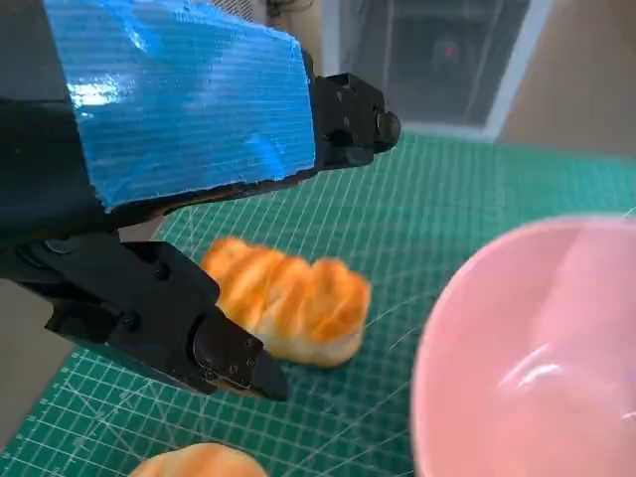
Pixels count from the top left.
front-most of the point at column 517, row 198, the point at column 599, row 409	The point at column 599, row 409
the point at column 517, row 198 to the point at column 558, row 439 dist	0.19 m
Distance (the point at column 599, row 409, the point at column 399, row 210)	0.18 m
